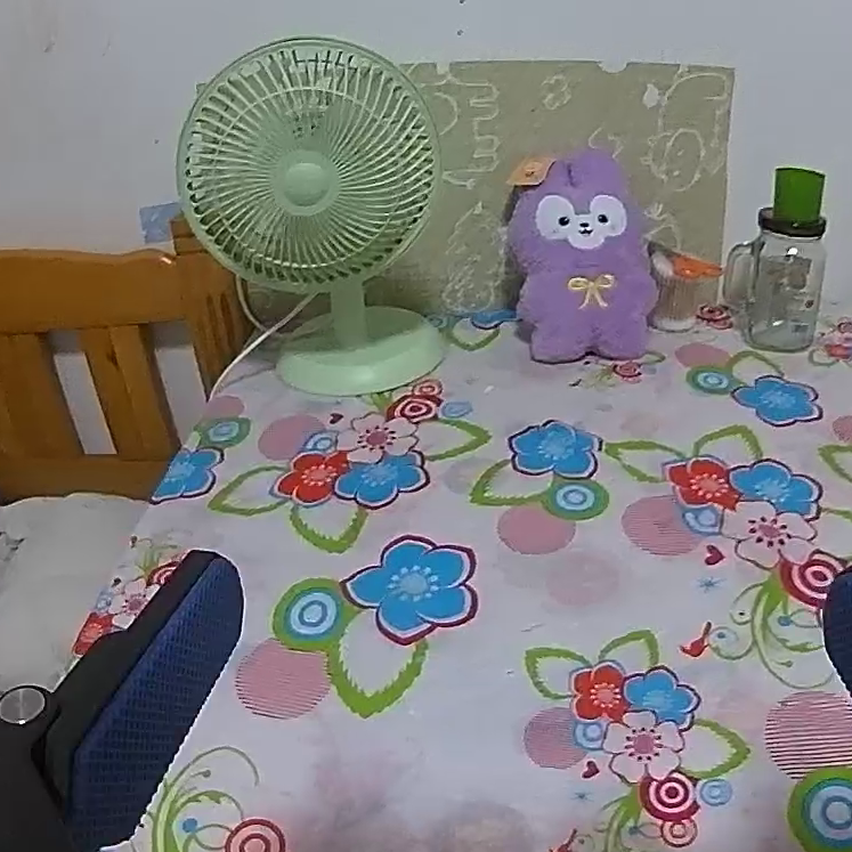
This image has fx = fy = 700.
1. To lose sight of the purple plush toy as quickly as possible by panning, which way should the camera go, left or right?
left
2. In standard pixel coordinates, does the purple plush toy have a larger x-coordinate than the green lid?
no
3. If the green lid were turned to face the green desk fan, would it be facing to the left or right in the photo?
left
